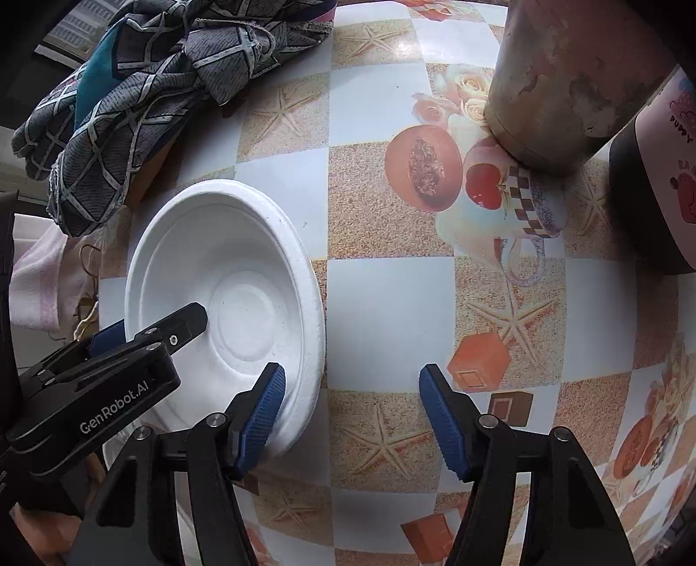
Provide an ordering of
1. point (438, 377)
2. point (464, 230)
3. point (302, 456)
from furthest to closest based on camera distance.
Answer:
1. point (302, 456)
2. point (464, 230)
3. point (438, 377)

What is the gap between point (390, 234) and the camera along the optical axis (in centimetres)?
13.6

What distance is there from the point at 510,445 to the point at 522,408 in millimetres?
86

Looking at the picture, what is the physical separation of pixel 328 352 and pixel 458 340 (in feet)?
0.228

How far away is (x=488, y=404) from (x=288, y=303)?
0.399 feet

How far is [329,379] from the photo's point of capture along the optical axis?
143 millimetres

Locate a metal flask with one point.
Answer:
[566,73]

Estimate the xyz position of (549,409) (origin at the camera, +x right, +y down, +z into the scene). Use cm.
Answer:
(11.6, 6.6, 11.4)

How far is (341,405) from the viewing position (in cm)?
14.2

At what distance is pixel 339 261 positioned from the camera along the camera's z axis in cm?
14.2

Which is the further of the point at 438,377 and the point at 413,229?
the point at 413,229

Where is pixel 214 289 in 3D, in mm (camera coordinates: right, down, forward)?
(-84, -5, 151)

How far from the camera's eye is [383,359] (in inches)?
5.39

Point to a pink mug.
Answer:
(661,173)

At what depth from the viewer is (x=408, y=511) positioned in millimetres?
133

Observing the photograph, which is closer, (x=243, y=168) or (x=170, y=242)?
(x=170, y=242)

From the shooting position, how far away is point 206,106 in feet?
0.545

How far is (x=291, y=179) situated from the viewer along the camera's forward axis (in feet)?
0.486

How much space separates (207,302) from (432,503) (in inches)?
7.66
